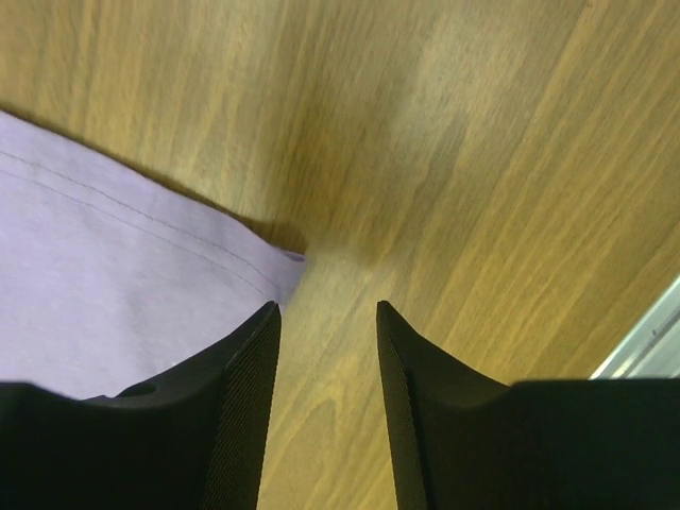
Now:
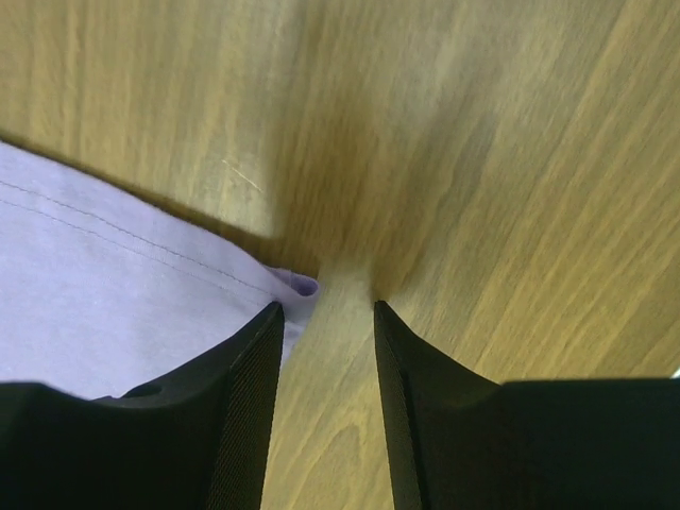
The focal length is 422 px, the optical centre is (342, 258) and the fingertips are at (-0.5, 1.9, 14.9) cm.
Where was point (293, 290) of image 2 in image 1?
[282, 265]
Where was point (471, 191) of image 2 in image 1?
[444, 181]
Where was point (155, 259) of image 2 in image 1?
[151, 233]
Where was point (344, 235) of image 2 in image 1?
[331, 216]
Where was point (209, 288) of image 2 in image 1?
[202, 262]
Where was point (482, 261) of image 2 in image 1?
[452, 245]
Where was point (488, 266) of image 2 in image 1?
[457, 249]
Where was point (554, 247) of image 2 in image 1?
[514, 233]
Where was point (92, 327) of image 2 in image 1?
[83, 300]
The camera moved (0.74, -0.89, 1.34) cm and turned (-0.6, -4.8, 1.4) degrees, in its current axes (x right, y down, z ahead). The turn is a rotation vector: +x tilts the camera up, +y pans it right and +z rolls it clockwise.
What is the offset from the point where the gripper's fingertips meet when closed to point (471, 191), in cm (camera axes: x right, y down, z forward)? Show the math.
In image 1: (444, 181)
Lens distortion: small
Corrected for the turn = (444, 181) rotated by (0.6, 4.8, -1.4) degrees = (480, 172)
Parallax in y = 172 - 191 = -19 px
Pixels from centre = 172 - 258 = -86 px
Depth = (focal length * move down - pixels from centre * move ahead) / parallax = (422 * (-0.89) - (-86) * 1.34) / (-19) = (-375.58 - (-115.24)) / (-19) = -260.34 / (-19) = 13.7 cm
Right of the camera = (x - centre x) * depth / focal length = (471 - 342) * 13.7 / 422 = 4.2 cm
Down from the camera = (y - centre y) * depth / focal length = (191 - 258) * 13.7 / 422 = -2.2 cm
Offset = (right, down, depth) - fingertips = (4.2, -2.2, 13.7) - (-0.5, 1.9, 14.9) = (4.7, -4.1, -1.2) cm
Is that point where the fingertips would close? no
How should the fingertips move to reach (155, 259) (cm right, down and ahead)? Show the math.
In image 1: (151, 233)
Lens distortion: small
Corrected for the turn = (151, 233) rotated by (0.6, 4.8, -1.4) degrees = (191, 234)
Parallax in x = 191 - 155 = 36 px
Pixels from centre = 191 - 342 = -151 px
Depth = (focal length * move right - pixels from centre * move ahead) / parallax = (422 * 0.74 - (-151) * 1.34) / 36 = (312.28 - (-202.34)) / 36 = 514.62 / 36 = 14.3 cm
Right of the camera = (x - centre x) * depth / focal length = (155 - 342) * 14.3 / 422 = -6.3 cm
Down from the camera = (y - centre y) * depth / focal length = (259 - 258) * 14.3 / 422 = 0.0 cm
Offset = (right, down, depth) - fingertips = (-6.3, 0.0, 14.3) - (-0.5, 1.9, 14.9) = (-5.8, -1.9, -0.6) cm
Is that point where the fingertips would close? no
